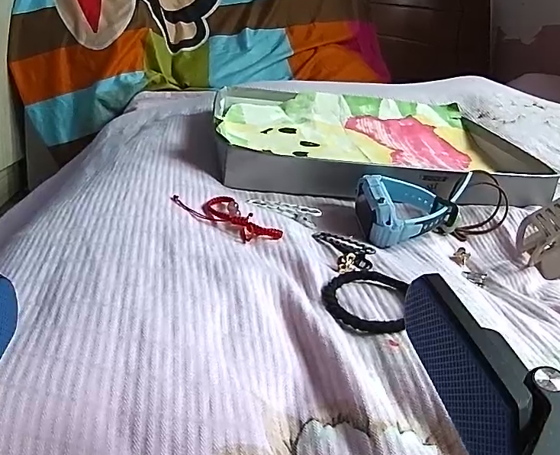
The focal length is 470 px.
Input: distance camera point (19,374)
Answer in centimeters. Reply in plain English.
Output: The camera is separated from point (19,374) by 15.4 centimeters.
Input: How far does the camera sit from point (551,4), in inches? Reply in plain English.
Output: The depth of point (551,4) is 57.3 inches.
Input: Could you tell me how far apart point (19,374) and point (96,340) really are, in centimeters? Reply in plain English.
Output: The real-world distance between point (19,374) and point (96,340) is approximately 3.7 centimeters.
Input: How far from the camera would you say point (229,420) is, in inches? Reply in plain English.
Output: Relative to the camera, point (229,420) sits at a depth of 6.6 inches.
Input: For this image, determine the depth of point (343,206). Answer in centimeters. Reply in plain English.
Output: From where the picture was taken, point (343,206) is about 38.7 centimeters away.
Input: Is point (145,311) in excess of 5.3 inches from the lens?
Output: Yes.
